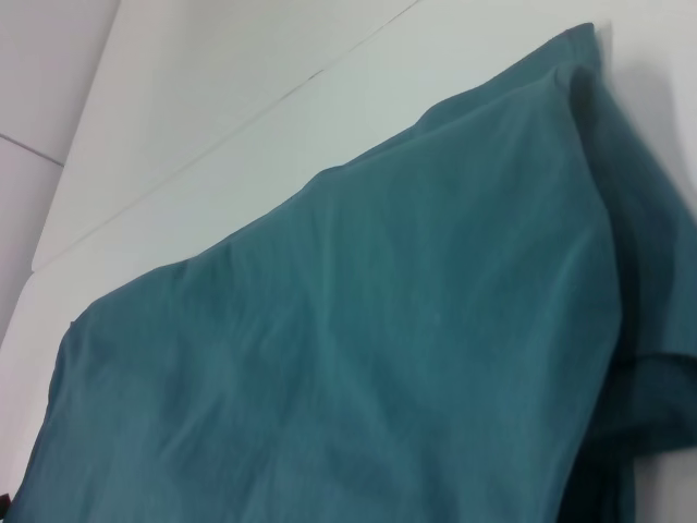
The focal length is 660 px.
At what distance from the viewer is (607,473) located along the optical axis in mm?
214

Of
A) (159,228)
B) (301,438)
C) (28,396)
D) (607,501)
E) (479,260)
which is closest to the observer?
(607,501)

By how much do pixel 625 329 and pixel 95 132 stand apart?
2.733 feet

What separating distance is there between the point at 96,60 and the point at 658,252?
1.01 meters

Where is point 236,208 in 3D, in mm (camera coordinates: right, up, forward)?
(-88, 42, 492)

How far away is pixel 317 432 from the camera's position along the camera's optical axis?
12.21 inches

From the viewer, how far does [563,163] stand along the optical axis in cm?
25.1

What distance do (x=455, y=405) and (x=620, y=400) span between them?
0.06 metres

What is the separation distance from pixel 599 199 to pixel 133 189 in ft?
1.83

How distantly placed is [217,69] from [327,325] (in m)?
0.40

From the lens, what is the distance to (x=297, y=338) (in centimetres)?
35.1

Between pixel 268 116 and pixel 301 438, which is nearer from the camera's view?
pixel 301 438

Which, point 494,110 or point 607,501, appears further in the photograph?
point 494,110

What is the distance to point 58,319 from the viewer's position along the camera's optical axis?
0.71 meters

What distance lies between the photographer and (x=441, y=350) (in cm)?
27.2

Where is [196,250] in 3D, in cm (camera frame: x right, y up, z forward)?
(-12.3, 1.1, 51.2)

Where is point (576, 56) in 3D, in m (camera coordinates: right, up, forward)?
(0.098, 0.092, 0.293)

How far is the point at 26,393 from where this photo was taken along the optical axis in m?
0.69

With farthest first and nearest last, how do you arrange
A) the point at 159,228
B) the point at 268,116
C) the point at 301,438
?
the point at 159,228 > the point at 268,116 > the point at 301,438

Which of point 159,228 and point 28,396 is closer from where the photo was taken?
point 159,228

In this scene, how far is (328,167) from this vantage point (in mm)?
415

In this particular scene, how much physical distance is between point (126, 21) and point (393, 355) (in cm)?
90.2

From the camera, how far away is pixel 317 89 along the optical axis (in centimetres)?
46.8
